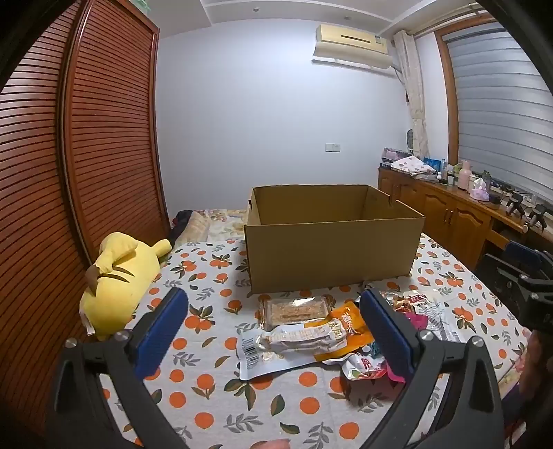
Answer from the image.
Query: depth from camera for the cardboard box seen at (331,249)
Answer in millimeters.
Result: Looks like 312 millimetres.
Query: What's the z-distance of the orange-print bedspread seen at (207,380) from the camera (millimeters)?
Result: That's 191 millimetres.
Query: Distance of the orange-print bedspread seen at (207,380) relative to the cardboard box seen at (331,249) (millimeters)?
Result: The distance is about 250 millimetres.
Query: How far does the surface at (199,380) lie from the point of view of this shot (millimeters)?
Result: Depth: 190 millimetres.
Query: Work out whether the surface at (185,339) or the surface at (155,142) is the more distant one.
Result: The surface at (155,142) is further away.
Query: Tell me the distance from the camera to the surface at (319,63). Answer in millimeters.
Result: Estimated at 1714 millimetres.
